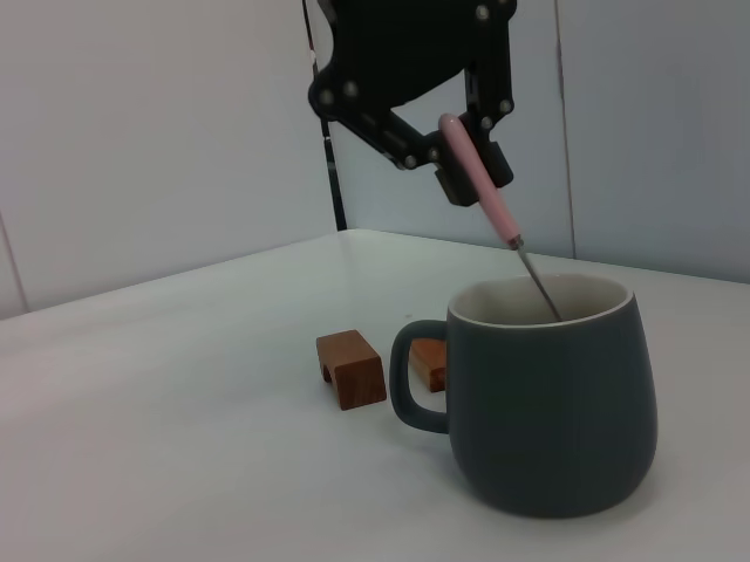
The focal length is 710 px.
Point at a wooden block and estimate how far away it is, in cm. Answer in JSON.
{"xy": [352, 369], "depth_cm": 42.9}
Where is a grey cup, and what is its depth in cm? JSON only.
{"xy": [552, 411], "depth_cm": 28.6}
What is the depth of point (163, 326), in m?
0.670
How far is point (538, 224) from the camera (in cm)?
74.0
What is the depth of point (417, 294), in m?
0.663
